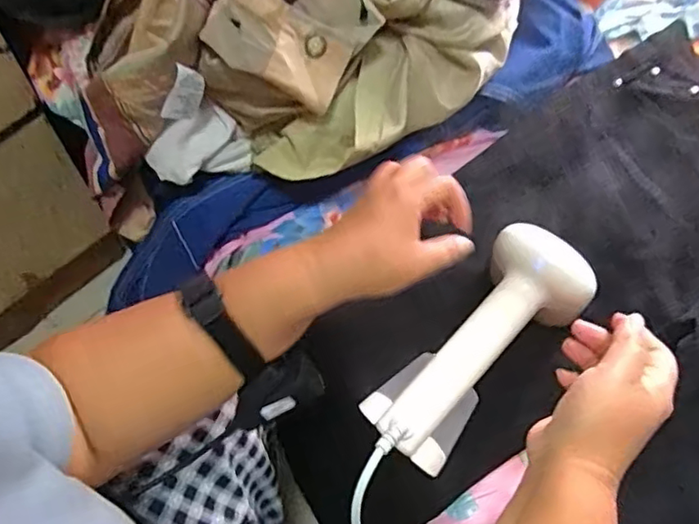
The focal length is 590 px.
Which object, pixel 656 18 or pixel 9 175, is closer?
pixel 656 18

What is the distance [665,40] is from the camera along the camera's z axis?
687 mm

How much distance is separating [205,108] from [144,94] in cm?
6.0

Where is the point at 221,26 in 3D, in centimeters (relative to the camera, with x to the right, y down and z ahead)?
(-10.9, -20.0, 50.3)

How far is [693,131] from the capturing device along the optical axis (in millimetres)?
631

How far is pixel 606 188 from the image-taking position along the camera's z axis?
604mm

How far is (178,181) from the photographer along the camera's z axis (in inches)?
24.34

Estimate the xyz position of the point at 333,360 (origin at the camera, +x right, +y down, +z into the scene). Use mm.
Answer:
(-25, 153, 920)

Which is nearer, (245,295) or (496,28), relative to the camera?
(245,295)

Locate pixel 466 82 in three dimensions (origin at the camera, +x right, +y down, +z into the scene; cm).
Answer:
(11.7, -17.8, 58.9)

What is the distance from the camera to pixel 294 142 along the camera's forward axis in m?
0.577

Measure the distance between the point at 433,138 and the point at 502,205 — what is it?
0.109 metres

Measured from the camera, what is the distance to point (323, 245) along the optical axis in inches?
16.14

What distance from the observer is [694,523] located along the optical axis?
47.5 cm

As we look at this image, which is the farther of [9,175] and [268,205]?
[9,175]

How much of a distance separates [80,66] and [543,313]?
2.023 ft

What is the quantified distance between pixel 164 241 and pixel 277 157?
0.566ft

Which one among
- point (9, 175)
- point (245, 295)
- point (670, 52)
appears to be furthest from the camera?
point (9, 175)

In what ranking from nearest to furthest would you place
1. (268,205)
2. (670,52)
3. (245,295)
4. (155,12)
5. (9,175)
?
(245,295) < (155,12) < (268,205) < (670,52) < (9,175)

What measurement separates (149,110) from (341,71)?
195mm

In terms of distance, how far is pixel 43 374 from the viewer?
0.381m

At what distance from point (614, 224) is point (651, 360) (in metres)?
0.229

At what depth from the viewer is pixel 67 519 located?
1.054ft
